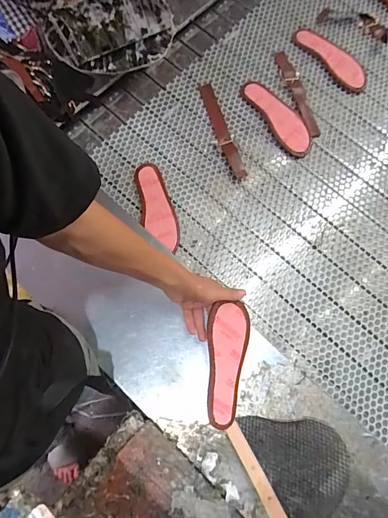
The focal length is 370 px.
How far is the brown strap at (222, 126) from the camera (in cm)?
84.1
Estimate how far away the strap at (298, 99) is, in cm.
86.3
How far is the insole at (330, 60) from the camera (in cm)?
88.9
